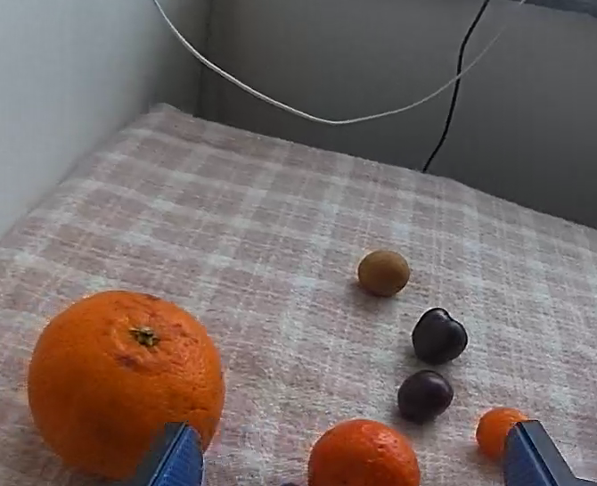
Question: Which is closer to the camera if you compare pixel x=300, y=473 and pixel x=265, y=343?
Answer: pixel x=300, y=473

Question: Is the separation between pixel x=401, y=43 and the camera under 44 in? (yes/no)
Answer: yes

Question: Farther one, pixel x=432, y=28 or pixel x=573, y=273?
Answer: pixel x=432, y=28

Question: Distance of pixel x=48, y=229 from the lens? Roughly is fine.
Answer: approximately 11 in

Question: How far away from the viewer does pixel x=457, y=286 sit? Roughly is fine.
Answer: approximately 12 in

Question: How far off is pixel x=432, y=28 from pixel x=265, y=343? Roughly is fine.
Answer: approximately 14 in

